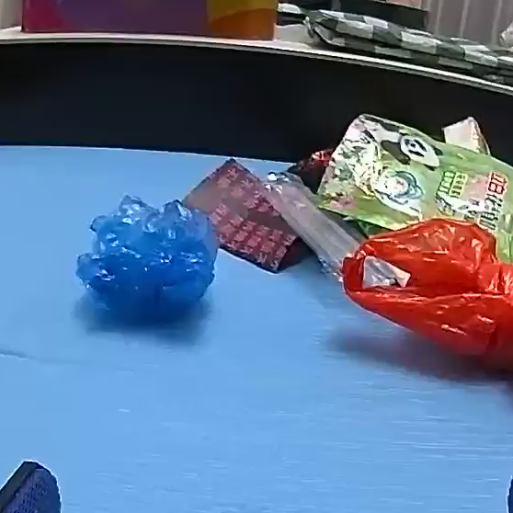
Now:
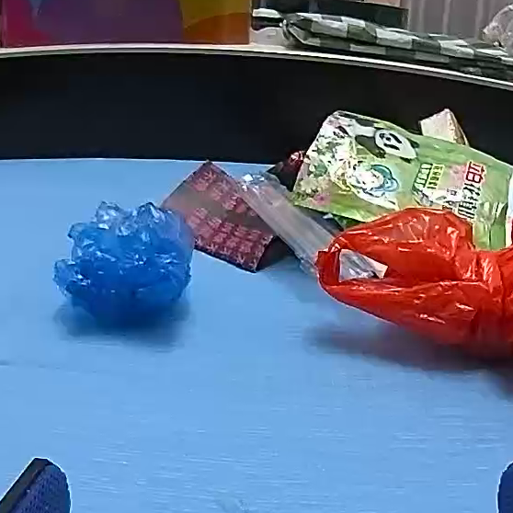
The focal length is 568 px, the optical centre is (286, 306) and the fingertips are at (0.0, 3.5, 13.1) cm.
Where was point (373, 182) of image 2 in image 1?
[397, 189]
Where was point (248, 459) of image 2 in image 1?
[270, 464]
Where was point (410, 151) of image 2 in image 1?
[434, 158]
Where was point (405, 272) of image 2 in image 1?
[428, 282]
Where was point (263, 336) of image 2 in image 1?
[283, 339]
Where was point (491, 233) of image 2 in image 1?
[511, 245]
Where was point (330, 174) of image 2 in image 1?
[355, 178]
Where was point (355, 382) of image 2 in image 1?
[374, 391]
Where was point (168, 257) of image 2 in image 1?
[194, 256]
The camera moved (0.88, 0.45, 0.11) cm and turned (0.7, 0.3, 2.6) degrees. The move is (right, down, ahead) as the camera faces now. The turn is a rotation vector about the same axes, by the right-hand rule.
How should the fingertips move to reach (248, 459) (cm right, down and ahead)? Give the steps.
In image 1: (270, 464)
Lens distortion: small
With the camera's turn undone = (270, 464) rotated by (-0.7, -0.3, -2.6) degrees = (274, 472)
Shift in x = 274 - 248 = 26 px
Pixels from centre = 274 - 286 = -12 px
Depth = (focal length * move right - pixels from centre * move ahead) / shift = (568 * 0.88 - (-12) * 0.11) / 26 = (499.84 - (-1.32)) / 26 = 501.16 / 26 = 19.3 cm
Right of the camera = (x - centre x) * depth / focal length = (248 - 286) * 19.3 / 568 = -1.3 cm
Down from the camera = (y - centre y) * depth / focal length = (459 - 306) * 19.3 / 568 = 5.2 cm
Offset = (right, down, depth) - fingertips = (-1.3, 5.2, 19.3) - (0.0, 3.5, 13.1) = (-1.3, 1.7, 6.2) cm
Between the fingers? no
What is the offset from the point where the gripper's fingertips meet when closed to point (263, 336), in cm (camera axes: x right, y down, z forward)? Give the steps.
In image 1: (283, 339)
Lens distortion: small
With the camera's turn undone = (283, 339) rotated by (-0.7, -0.3, -2.6) degrees = (282, 346)
Shift in x = 282 - 263 = 19 px
Pixels from centre = 282 - 286 = -4 px
Depth = (focal length * move right - pixels from centre * move ahead) / shift = (568 * 0.88 - (-4) * 0.11) / 19 = (499.84 - (-0.44)) / 19 = 500.28 / 19 = 26.3 cm
Right of the camera = (x - centre x) * depth / focal length = (263 - 286) * 26.3 / 568 = -1.1 cm
Down from the camera = (y - centre y) * depth / focal length = (336 - 306) * 26.3 / 568 = 1.4 cm
Offset = (right, down, depth) - fingertips = (-1.1, 1.4, 26.3) - (0.0, 3.5, 13.1) = (-1.1, -2.1, 13.2) cm
Between the fingers? no
